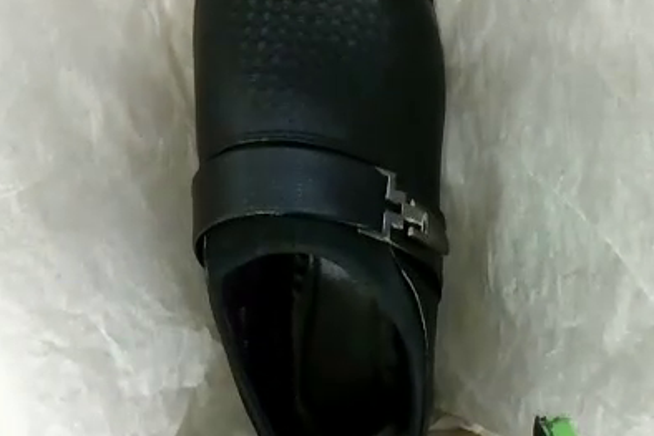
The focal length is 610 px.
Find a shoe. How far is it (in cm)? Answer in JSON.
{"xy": [321, 246], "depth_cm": 17.7}
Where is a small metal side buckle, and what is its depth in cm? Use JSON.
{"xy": [405, 218], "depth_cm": 19.2}
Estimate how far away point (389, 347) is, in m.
0.223
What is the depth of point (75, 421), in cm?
17.6
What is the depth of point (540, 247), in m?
0.199
